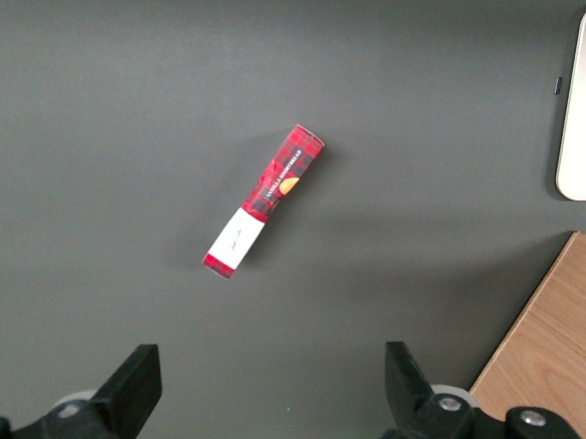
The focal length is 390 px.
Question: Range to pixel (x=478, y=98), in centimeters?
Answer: Looks like 51.9 cm.

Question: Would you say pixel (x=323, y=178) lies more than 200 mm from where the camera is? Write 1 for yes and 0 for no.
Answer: 1

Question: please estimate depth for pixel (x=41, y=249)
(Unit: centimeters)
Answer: Depth: 57.0 cm.

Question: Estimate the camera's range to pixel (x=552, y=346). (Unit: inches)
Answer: Around 20.3 in.

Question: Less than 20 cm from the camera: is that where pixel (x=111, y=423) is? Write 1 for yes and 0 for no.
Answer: 1

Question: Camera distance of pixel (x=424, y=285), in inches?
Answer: Looks like 23.2 in.

